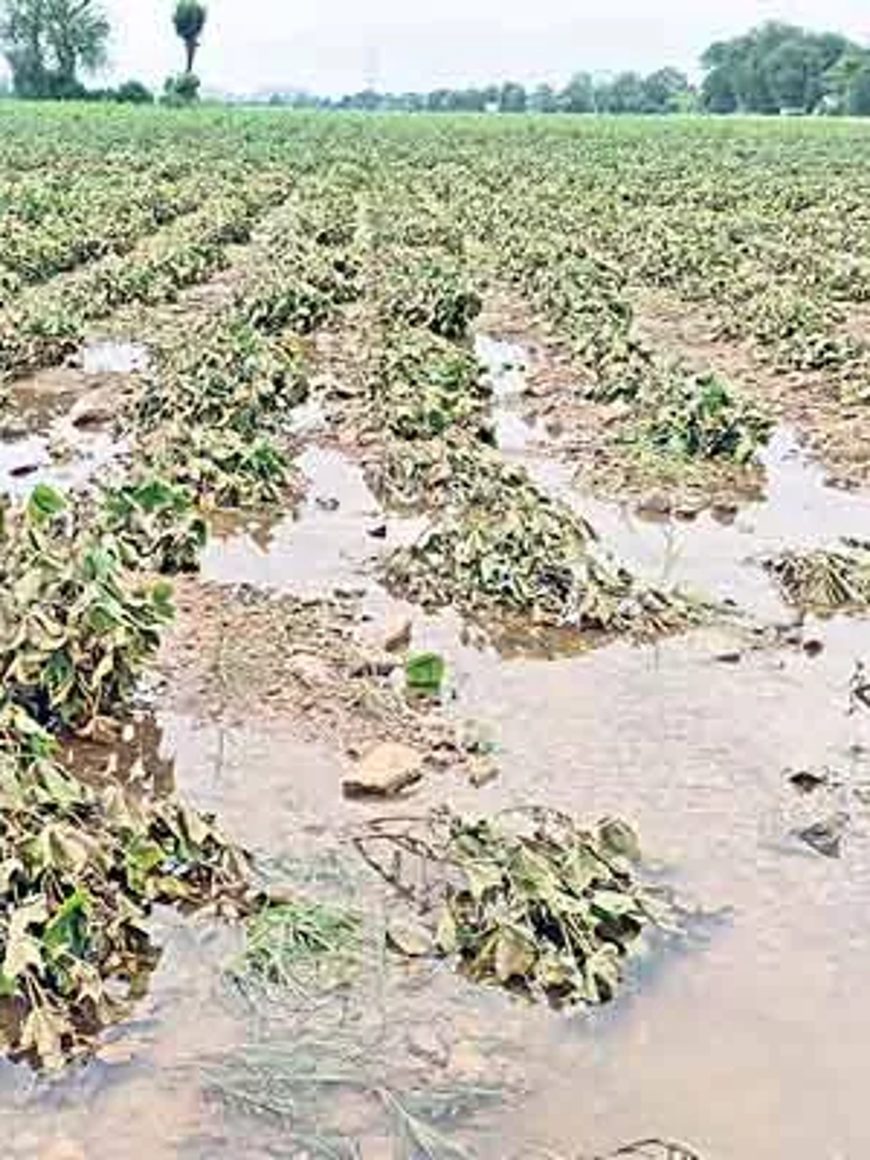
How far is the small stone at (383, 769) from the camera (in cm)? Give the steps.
Opposite edges: (343, 771), (425, 768)
Actual size ≈ 29.5 cm
Size in the image = √((425 - 343)² + (771 - 768)²) = 82 px
Focal length ≈ 1430 px
Distance = focal length · actual size / size in the image = 1430 · 29.5 / 82 = 514.5 cm
